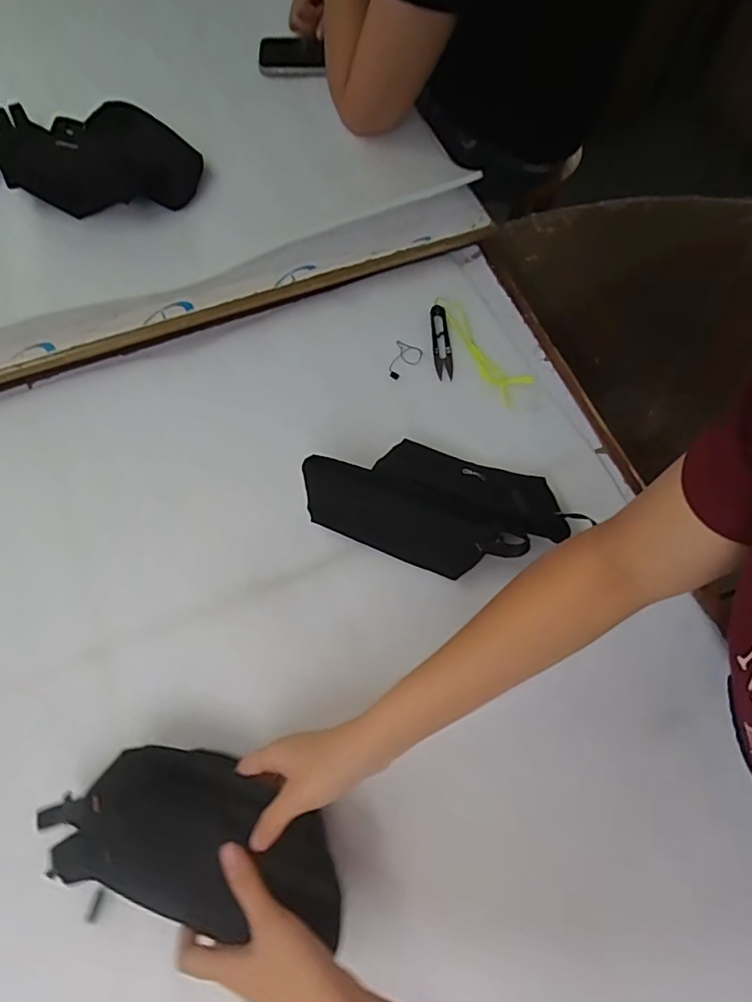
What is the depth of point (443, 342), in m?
0.662
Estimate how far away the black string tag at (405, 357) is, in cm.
65.8
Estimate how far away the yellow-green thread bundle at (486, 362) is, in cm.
66.7
